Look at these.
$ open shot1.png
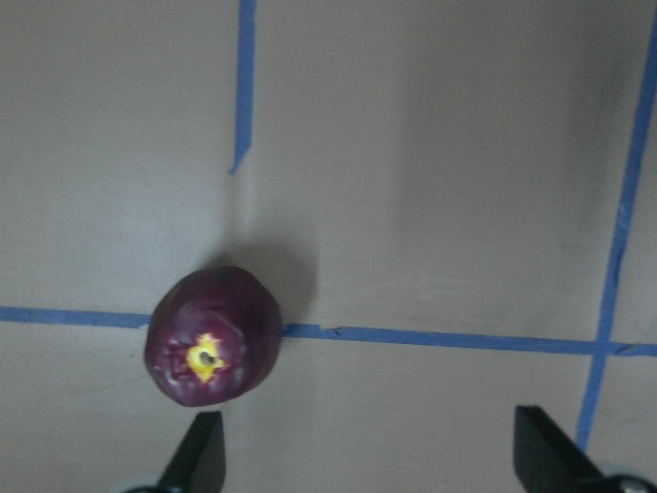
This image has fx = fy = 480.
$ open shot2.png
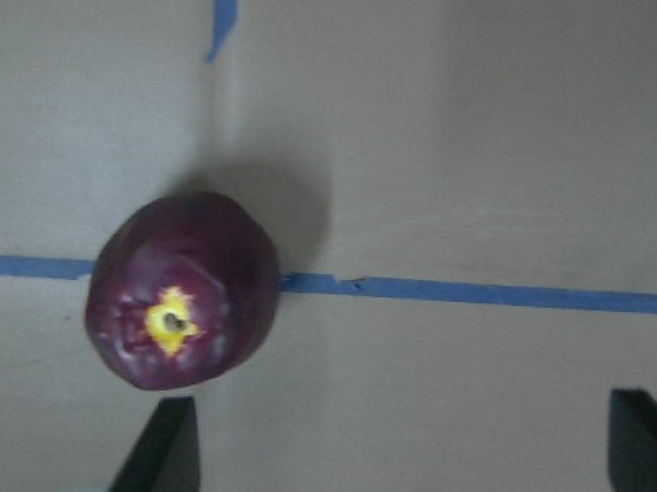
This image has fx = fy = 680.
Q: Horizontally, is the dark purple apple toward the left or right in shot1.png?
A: left
